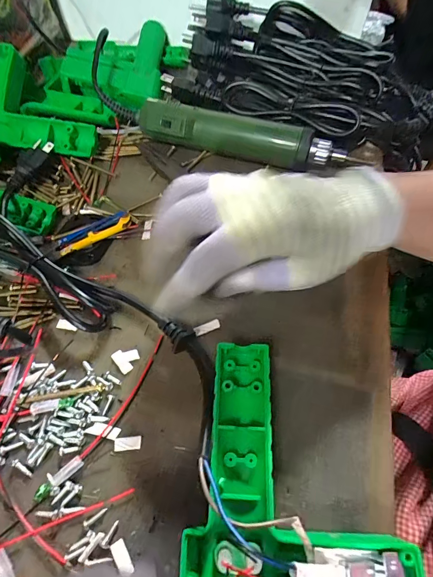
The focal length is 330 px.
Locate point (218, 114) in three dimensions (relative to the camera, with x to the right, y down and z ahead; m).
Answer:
(0.002, -0.180, 0.344)

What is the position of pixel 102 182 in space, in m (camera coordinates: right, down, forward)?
(-0.120, -0.111, 0.350)

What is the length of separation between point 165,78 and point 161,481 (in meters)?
0.406

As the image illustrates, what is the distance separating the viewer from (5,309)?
0.871 feet

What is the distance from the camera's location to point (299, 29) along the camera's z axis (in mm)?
395

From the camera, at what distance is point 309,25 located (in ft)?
1.273

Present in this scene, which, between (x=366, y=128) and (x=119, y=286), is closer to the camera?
(x=119, y=286)

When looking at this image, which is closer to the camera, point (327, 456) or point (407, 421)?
point (327, 456)

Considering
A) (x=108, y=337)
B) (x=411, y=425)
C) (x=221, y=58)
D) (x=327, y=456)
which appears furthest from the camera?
(x=221, y=58)

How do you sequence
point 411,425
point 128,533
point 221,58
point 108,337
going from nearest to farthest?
point 128,533 → point 108,337 → point 411,425 → point 221,58

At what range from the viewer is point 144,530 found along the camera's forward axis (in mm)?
193

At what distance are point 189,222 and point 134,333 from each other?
0.111 meters

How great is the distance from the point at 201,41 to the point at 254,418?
1.386 feet

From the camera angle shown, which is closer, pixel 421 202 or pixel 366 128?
pixel 421 202

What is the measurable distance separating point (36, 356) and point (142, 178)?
0.204 m

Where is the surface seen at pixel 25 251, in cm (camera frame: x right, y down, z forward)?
(-15.6, -3.0, 27.2)

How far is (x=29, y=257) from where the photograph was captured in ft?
0.880

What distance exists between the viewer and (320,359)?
0.245 meters

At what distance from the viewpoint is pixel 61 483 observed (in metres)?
0.202

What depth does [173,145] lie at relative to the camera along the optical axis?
371 millimetres

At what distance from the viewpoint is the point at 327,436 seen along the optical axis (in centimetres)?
22.1

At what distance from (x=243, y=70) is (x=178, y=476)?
0.436m

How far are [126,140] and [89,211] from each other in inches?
4.45
